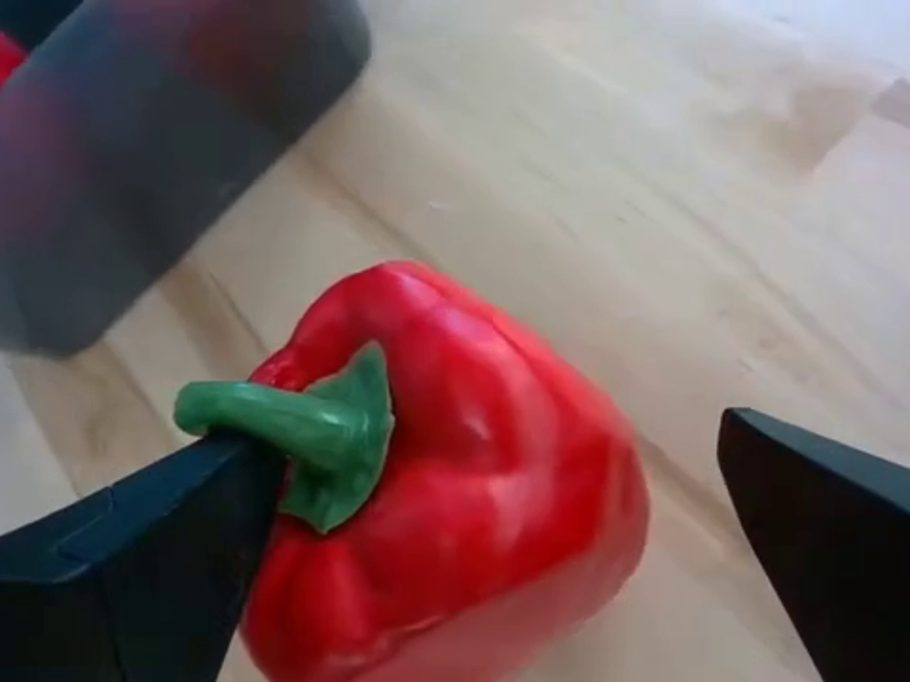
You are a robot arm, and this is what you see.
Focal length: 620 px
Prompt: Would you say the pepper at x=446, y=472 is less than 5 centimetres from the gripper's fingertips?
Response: Yes

